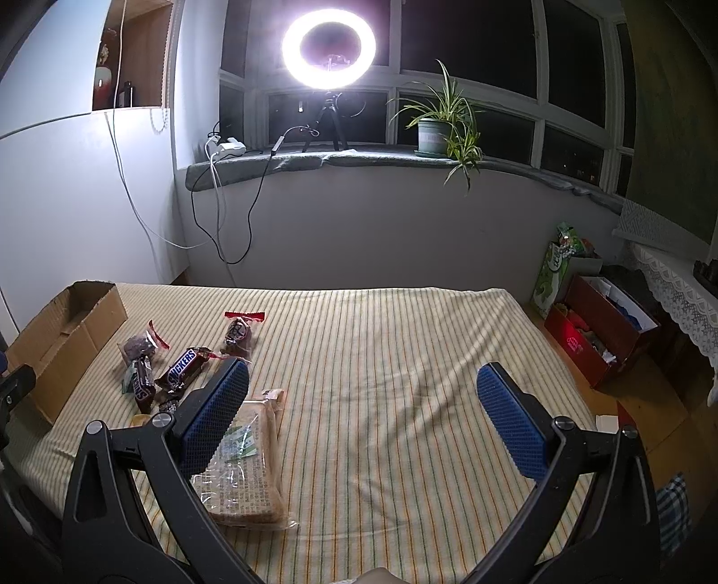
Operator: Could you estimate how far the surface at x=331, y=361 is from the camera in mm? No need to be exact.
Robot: 306
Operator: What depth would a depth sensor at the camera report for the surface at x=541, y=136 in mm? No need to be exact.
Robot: 1176
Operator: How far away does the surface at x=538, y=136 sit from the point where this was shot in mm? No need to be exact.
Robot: 1184
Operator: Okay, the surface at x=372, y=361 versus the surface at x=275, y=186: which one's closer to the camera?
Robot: surface at x=372, y=361
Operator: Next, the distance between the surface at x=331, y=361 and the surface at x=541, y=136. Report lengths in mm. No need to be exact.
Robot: 1673
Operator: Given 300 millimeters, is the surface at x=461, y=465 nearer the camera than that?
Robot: yes
